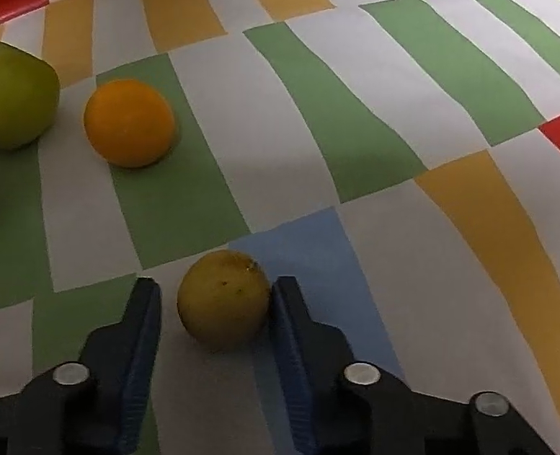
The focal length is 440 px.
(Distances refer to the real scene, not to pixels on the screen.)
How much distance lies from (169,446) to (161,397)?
15mm

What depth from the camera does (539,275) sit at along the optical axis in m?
0.133

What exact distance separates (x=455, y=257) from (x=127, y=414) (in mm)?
110

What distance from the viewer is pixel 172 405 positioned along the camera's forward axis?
0.117 meters

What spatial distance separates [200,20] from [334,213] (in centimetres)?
14.2

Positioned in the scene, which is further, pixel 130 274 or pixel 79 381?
pixel 130 274

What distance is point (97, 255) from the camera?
0.473ft

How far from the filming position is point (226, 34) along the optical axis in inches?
8.33

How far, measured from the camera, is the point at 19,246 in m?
0.146

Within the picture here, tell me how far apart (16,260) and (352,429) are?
0.131m

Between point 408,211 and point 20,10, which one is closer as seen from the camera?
point 408,211

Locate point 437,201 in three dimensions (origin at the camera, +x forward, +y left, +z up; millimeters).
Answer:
(151, -56, 8)

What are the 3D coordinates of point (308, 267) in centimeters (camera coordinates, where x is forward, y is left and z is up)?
(14.0, -0.9, -1.3)

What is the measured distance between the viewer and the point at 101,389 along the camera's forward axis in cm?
7.5

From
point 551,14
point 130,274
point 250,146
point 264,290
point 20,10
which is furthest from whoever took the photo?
point 20,10

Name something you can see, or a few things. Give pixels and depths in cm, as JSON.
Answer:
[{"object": "speckled yellow round fruit", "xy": [223, 309], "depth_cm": 11.0}]

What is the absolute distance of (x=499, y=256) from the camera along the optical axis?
0.454 feet

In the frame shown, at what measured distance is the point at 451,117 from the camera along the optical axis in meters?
0.173
